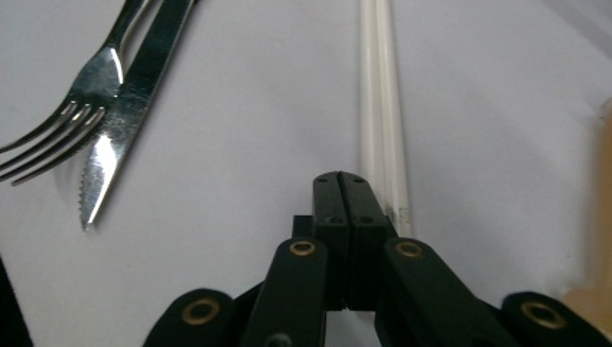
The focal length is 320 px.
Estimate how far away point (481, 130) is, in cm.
11.8
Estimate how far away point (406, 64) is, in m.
0.129
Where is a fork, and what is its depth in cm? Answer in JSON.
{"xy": [71, 123], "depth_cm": 12.2}
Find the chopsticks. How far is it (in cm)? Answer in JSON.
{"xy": [383, 109], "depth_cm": 12.2}
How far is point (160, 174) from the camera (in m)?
0.118
